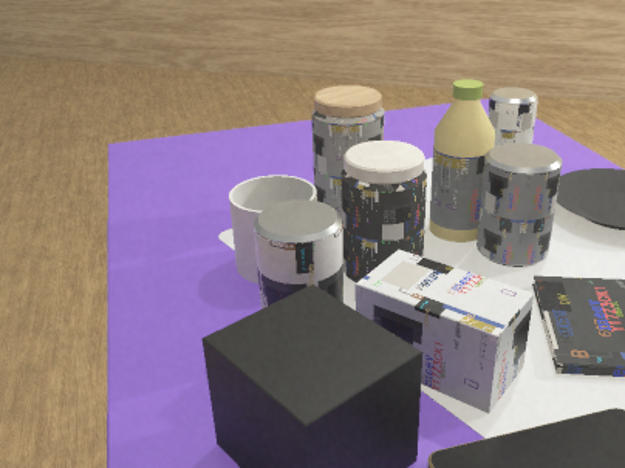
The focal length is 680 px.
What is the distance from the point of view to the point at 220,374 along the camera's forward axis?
443 mm

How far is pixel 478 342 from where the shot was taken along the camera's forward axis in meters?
0.485

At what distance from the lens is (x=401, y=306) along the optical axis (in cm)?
51.8

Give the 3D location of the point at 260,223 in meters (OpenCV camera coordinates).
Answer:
(-0.042, -0.009, 0.557)

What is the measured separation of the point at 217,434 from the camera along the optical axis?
0.486m

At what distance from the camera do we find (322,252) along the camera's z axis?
0.545 meters

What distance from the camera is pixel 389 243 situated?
629mm

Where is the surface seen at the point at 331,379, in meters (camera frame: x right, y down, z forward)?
(0.012, 0.087, 0.406)

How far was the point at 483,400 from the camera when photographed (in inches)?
19.90

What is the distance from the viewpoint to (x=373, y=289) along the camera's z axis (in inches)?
20.87

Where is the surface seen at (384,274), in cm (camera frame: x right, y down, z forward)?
(5.9, 3.3, 54.9)

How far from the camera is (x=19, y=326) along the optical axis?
177.1 centimetres

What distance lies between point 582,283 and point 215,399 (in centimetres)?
37.4
